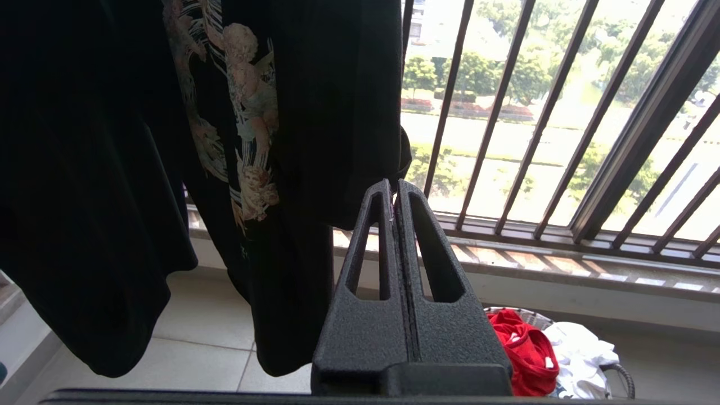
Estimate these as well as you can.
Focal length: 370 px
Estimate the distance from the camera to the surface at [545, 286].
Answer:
About 46.2 inches
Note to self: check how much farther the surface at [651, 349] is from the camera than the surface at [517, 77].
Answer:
About 14.3 inches
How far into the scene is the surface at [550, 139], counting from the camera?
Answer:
About 38.6 inches
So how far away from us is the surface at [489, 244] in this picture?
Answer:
About 46.6 inches
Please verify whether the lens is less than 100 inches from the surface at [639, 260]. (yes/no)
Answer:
Yes
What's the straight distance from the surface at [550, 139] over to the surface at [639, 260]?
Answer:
About 21.6 inches
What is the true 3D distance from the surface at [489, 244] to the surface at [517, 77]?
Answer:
About 20.9 inches
